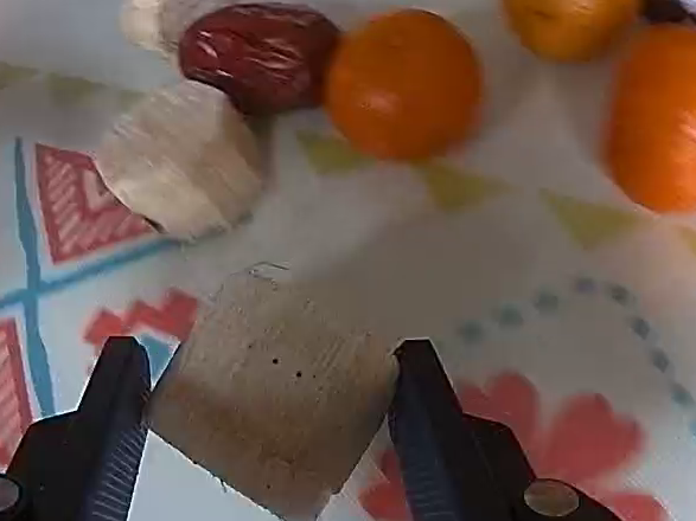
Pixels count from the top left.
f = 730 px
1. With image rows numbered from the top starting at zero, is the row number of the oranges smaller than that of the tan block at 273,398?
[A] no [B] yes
B
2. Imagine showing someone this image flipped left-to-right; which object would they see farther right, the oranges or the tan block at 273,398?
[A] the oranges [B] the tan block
B
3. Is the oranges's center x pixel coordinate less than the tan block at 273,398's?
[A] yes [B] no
B
